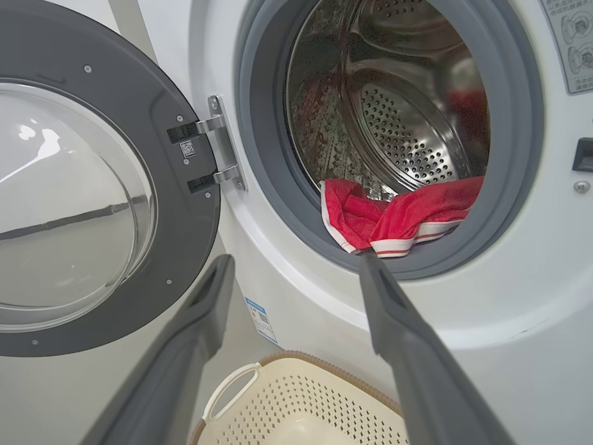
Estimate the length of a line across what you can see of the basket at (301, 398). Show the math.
Physical size ~ 23.8 cm
Opposite edges: (211, 398), (389, 398)
Apparent size = 389 - 211 = 178 px
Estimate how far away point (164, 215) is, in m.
0.435
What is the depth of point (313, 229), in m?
0.431
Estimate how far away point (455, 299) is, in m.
0.312
